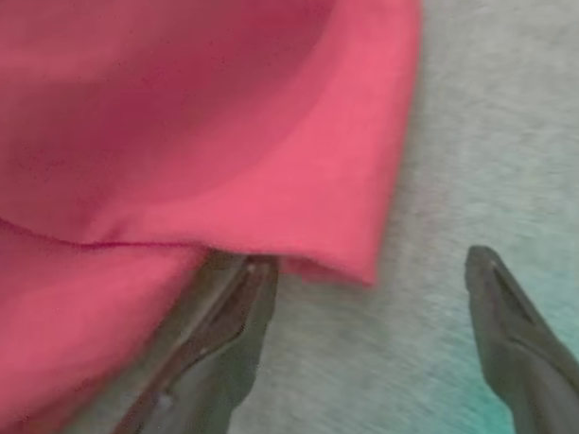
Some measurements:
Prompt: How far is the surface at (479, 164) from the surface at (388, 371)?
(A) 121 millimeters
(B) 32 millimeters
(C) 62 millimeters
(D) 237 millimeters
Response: C

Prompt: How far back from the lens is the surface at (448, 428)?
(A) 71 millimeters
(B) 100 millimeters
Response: B

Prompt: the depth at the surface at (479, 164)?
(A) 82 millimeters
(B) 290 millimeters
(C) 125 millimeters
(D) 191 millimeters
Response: C

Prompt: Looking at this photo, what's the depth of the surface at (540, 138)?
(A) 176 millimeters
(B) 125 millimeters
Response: B

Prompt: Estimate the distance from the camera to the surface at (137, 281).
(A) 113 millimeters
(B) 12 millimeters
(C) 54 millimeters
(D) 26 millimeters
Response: A

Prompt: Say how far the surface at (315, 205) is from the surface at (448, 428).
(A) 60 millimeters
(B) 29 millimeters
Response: A

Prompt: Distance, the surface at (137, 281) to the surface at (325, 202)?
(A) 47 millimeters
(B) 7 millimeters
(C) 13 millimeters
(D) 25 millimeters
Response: A

